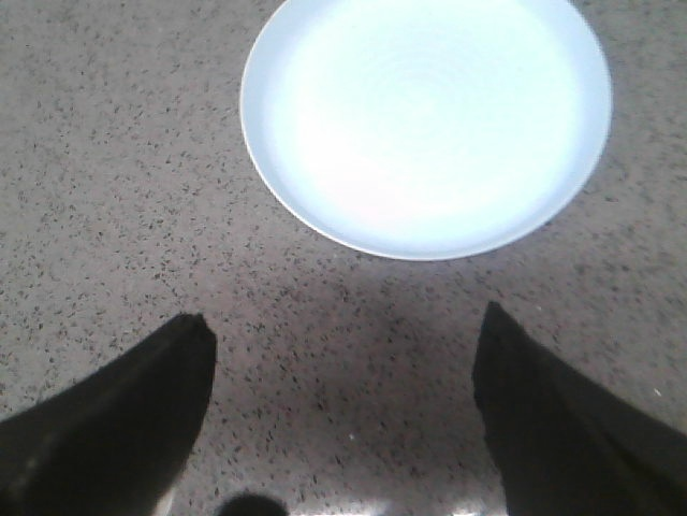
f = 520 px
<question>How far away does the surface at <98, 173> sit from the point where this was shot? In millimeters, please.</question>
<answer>299 mm</answer>
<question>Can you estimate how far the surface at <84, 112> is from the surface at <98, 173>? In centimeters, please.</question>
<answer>4.5 cm</answer>
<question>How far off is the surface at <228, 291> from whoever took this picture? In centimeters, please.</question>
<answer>26.3 cm</answer>
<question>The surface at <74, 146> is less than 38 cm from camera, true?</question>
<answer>yes</answer>
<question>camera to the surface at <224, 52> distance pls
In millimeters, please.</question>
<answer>320 mm</answer>
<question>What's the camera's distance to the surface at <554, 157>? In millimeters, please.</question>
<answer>263 mm</answer>
